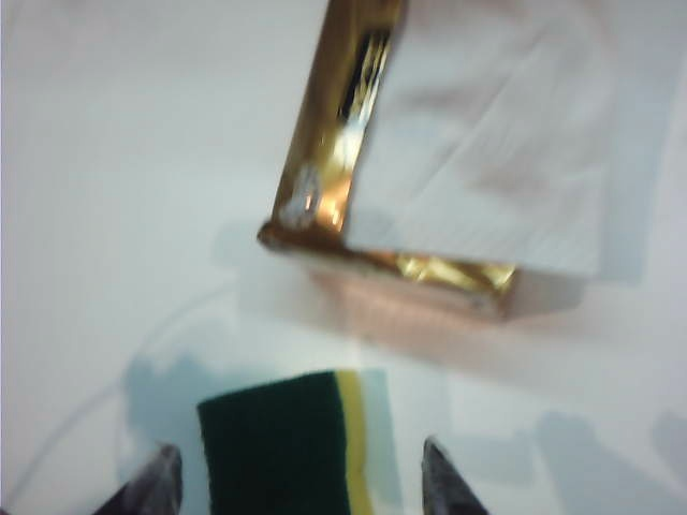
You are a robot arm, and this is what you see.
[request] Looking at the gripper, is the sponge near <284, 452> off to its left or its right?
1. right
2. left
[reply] 2
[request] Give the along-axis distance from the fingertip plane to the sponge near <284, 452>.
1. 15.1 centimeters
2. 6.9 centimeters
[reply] 2
